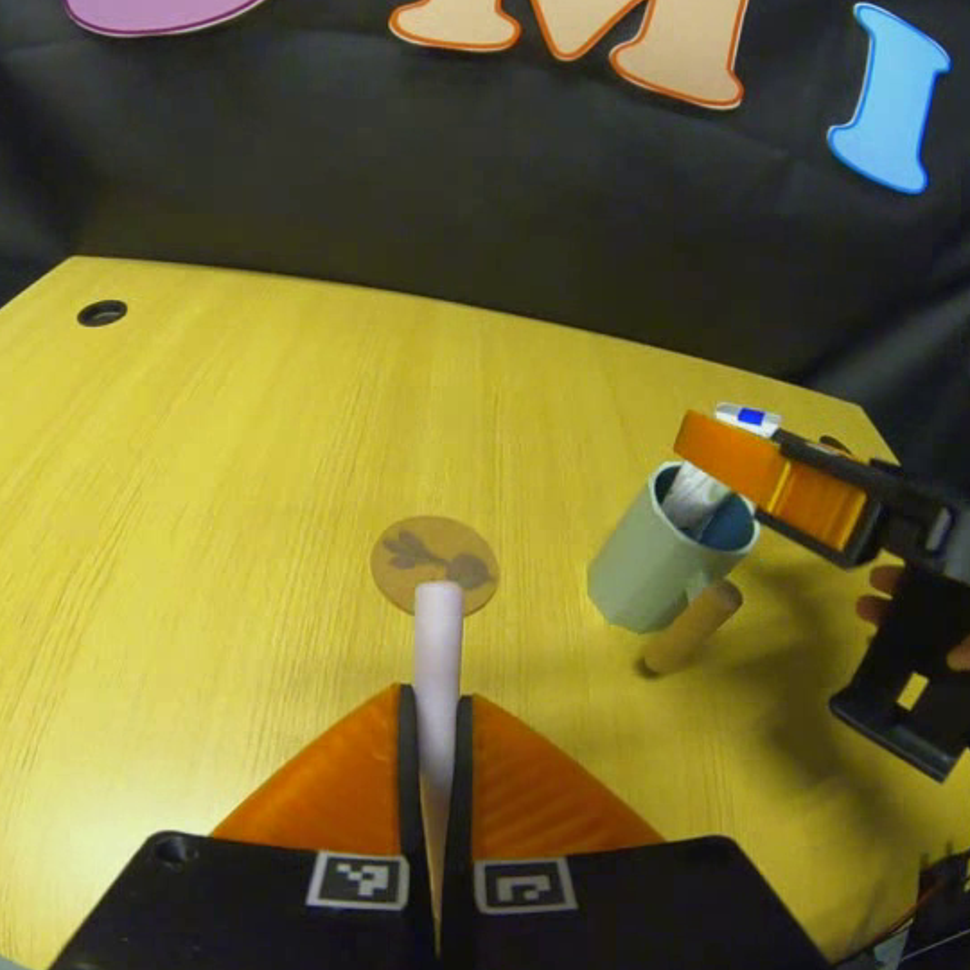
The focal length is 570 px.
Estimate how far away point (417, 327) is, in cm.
61.2
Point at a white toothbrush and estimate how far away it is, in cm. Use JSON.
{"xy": [439, 642], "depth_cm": 13.7}
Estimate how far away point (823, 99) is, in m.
0.383
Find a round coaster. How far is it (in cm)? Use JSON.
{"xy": [433, 563], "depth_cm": 38.1}
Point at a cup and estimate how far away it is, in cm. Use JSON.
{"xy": [654, 568], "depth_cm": 33.0}
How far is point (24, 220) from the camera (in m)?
0.501
